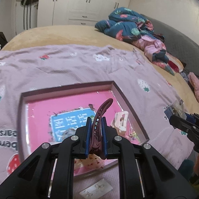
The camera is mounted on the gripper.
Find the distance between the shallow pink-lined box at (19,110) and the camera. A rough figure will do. I'd estimate 17 centimetres.
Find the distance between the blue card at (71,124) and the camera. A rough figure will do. I'd estimate 22 centimetres.
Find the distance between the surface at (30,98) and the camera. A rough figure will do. I'd estimate 22 centimetres.
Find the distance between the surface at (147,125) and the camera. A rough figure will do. I'd estimate 28 centimetres.
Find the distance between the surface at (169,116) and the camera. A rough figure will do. I'd estimate 12 centimetres.
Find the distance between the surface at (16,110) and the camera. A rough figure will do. I'd estimate 18 centimetres.
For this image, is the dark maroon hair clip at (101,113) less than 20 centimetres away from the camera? yes
